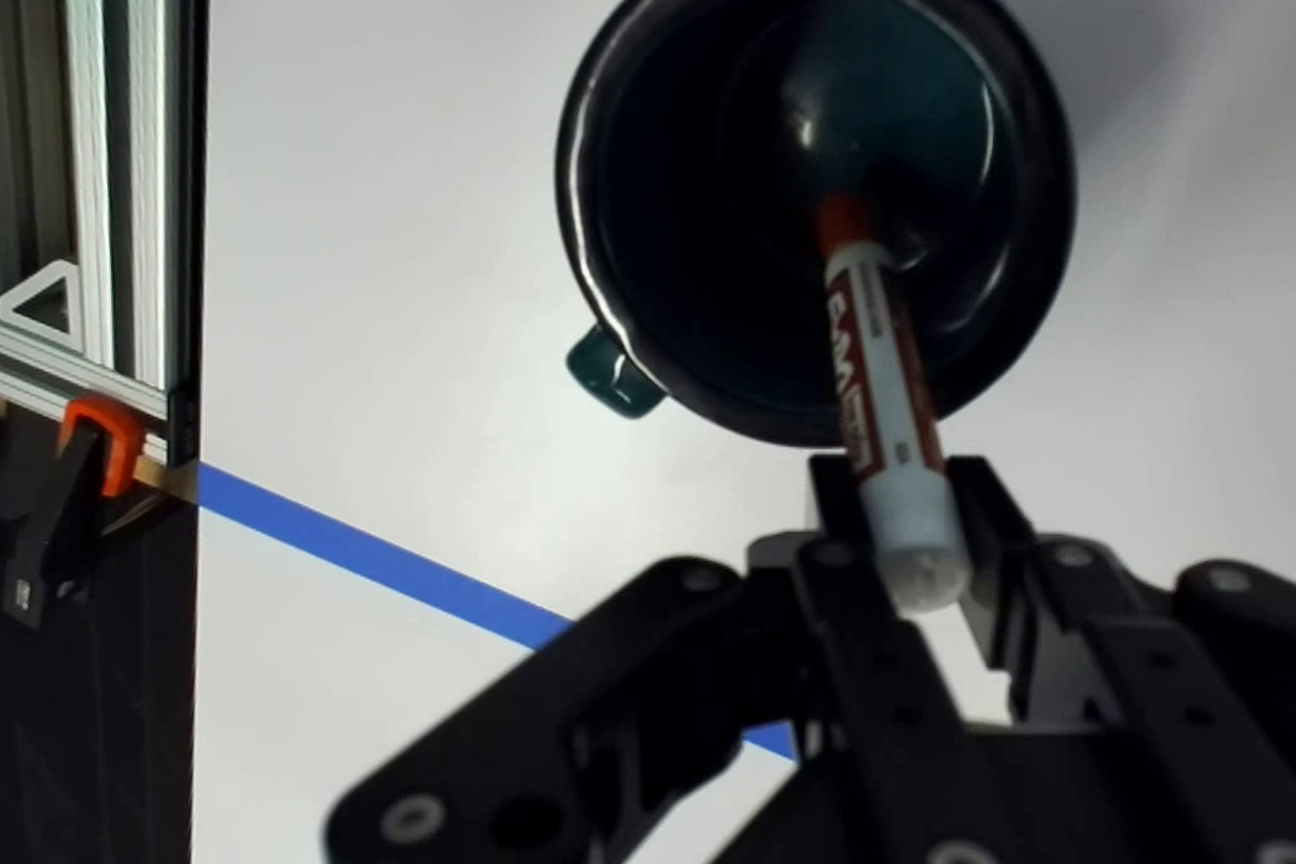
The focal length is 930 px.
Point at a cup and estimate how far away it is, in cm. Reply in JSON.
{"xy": [695, 371], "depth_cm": 20.4}
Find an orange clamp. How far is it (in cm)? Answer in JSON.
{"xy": [104, 442], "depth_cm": 36.9}
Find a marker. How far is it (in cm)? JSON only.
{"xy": [883, 358], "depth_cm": 18.1}
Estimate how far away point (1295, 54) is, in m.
0.226
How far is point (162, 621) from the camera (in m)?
1.735
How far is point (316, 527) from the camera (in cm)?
38.1
